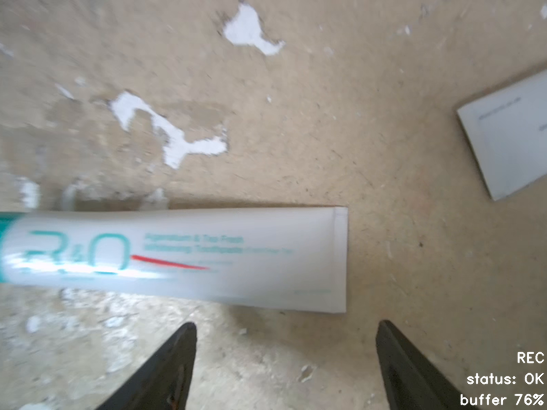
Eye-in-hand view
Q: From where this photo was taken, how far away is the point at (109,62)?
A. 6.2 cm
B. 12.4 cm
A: B. 12.4 cm
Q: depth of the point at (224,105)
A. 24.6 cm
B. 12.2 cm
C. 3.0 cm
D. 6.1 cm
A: B. 12.2 cm
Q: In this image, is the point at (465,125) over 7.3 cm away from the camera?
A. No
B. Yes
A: B. Yes
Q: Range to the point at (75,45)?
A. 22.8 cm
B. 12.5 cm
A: B. 12.5 cm
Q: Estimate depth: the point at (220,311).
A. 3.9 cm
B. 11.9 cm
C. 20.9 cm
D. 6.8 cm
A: B. 11.9 cm
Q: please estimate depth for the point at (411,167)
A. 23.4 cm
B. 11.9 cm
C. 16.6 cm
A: B. 11.9 cm
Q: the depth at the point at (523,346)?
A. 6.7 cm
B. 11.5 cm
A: B. 11.5 cm
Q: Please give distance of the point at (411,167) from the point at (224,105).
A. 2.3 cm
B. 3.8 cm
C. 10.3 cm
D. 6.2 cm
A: C. 10.3 cm
